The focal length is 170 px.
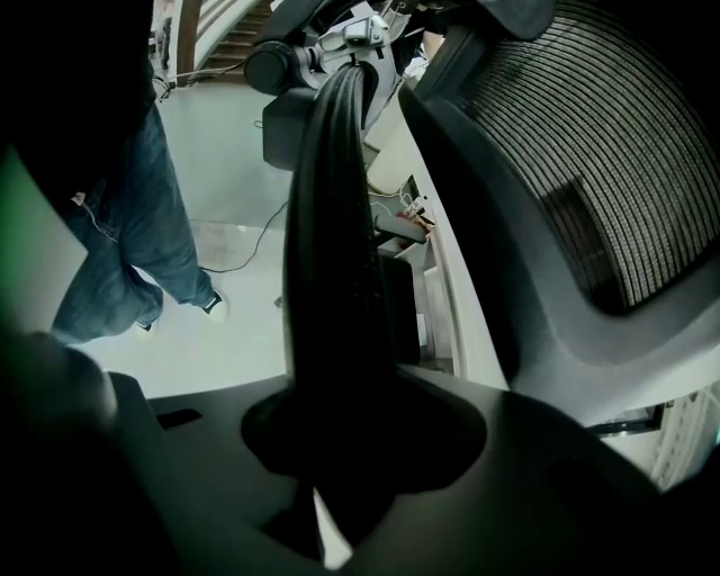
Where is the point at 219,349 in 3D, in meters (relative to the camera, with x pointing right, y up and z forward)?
(-0.793, -0.364, 0.735)

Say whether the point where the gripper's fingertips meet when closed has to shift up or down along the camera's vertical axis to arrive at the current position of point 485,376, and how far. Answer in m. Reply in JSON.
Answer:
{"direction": "down", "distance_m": 0.263}

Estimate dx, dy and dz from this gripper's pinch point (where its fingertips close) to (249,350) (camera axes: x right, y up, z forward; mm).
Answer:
(-638, -325, 707)

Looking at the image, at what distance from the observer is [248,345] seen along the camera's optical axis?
0.818 metres

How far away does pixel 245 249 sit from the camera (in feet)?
3.083

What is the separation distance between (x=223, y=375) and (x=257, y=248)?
0.781 m

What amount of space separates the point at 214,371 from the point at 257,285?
557 mm

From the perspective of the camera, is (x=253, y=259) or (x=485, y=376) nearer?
(x=485, y=376)

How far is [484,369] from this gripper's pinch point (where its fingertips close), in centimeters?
59.6

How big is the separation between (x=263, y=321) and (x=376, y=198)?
1.128m

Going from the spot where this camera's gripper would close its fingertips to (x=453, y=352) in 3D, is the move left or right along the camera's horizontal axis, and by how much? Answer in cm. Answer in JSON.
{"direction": "right", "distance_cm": 35.2}

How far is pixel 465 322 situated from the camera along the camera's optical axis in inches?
20.79

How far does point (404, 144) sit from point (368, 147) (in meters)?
0.591

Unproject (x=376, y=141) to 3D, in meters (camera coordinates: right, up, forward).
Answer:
(0.108, 1.247, 1.231)

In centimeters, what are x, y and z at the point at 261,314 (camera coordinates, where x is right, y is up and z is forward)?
(-60.1, -18.3, 90.2)

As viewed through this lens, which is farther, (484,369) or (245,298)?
(245,298)

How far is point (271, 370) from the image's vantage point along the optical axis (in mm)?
834

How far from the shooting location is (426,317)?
99.8 cm

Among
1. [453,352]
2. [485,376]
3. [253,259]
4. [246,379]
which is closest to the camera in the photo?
[485,376]

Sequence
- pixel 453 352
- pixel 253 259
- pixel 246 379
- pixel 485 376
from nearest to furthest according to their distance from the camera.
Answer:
pixel 485 376 → pixel 453 352 → pixel 246 379 → pixel 253 259

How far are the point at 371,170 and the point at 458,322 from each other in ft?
3.610

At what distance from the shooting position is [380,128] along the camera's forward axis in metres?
1.111

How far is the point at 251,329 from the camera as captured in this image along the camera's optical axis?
0.853 m

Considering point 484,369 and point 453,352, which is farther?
point 453,352

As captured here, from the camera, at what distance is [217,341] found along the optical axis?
0.741m

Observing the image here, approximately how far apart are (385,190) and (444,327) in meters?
1.041

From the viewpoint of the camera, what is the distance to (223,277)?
846 mm
